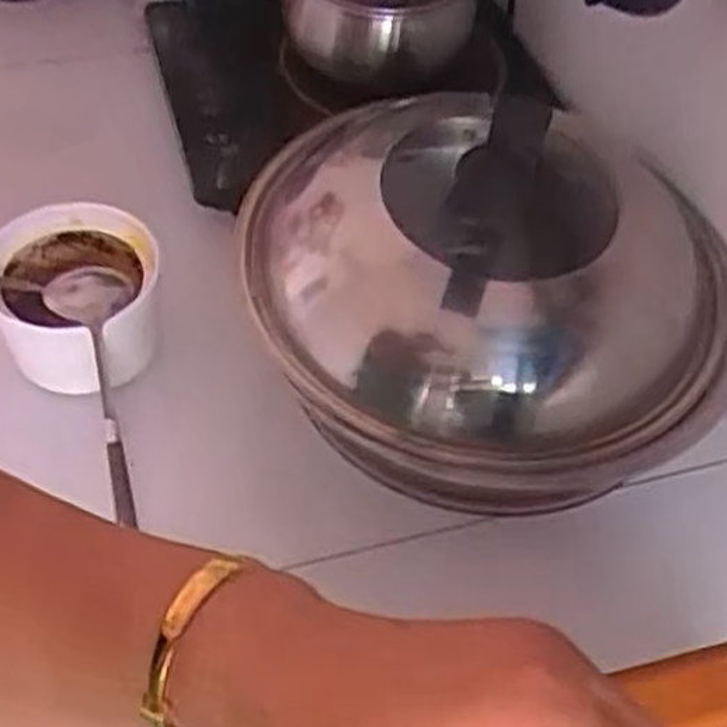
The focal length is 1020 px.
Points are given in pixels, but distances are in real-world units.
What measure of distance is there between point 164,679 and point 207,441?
0.523m

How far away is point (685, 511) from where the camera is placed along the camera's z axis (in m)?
0.784

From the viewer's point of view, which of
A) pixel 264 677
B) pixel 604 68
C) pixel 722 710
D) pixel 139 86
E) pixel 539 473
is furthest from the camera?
pixel 139 86

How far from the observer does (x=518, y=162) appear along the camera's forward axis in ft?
2.193

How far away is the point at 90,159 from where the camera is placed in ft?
3.388

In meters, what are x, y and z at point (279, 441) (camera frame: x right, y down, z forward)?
(-0.063, 0.058, 0.763)

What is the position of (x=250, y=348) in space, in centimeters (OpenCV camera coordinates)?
(-8.0, -1.1, 71.9)

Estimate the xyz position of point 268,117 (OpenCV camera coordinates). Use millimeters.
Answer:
(-96, -249, 1019)

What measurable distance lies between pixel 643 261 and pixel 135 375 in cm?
37.6

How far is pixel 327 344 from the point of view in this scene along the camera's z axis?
2.313 feet

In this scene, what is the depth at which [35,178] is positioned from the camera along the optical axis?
108.6 centimetres

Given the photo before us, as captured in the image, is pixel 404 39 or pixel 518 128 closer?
pixel 518 128

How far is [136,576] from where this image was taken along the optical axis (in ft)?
1.004

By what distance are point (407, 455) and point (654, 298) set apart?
0.201 m

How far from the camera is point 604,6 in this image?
730 mm

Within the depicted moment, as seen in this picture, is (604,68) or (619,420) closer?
(619,420)

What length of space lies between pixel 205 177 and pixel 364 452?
0.352m

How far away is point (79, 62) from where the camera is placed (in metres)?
1.042

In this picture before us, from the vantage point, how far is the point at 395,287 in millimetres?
678

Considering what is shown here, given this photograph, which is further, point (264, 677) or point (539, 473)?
point (539, 473)

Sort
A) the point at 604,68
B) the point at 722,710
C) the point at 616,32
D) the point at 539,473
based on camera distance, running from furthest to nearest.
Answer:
the point at 604,68 > the point at 616,32 > the point at 539,473 > the point at 722,710

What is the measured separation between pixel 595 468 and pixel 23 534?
0.409 m

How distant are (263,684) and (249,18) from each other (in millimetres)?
827
